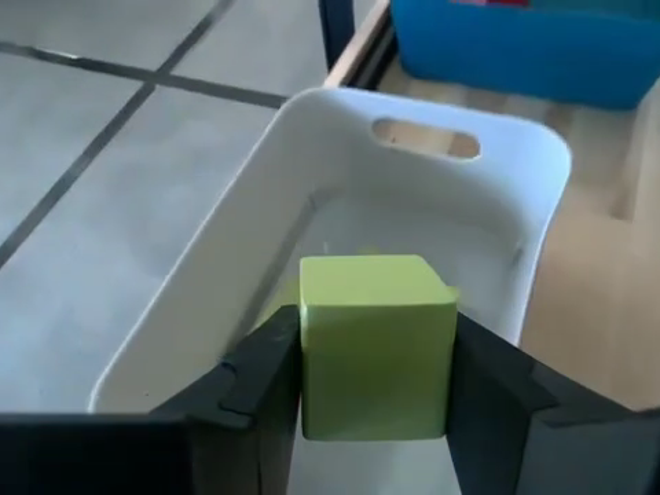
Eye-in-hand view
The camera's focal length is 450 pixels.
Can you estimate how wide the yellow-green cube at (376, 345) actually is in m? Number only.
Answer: 0.029
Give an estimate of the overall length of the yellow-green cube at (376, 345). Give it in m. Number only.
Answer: 0.044
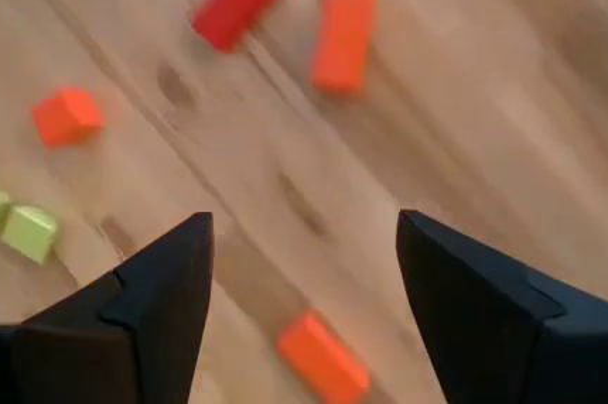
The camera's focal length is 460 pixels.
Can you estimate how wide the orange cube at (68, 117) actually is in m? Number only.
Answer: 0.043
